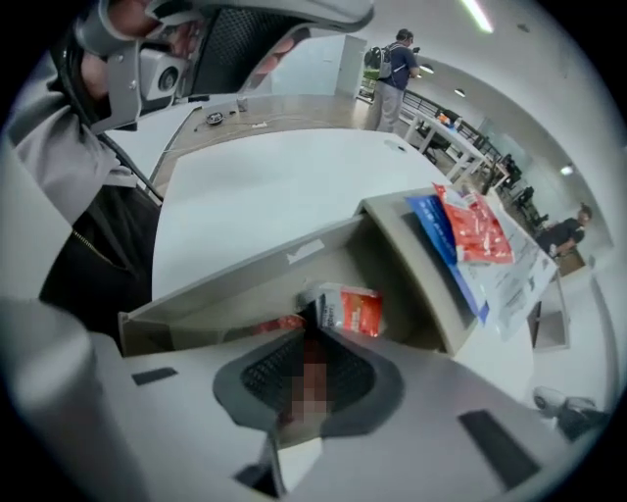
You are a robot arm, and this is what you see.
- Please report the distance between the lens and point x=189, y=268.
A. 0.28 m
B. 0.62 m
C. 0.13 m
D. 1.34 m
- C
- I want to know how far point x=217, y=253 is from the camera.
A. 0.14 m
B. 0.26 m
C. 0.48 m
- A
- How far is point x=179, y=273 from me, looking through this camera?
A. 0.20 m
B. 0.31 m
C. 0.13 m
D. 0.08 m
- C
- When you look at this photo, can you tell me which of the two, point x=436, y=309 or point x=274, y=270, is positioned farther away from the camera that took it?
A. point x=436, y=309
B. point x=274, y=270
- B
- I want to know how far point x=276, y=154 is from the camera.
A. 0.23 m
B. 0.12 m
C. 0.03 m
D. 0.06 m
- A
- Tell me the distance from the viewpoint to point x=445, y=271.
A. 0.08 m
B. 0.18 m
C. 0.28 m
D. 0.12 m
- A
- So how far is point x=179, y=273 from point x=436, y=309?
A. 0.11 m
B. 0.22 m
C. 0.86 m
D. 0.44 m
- B
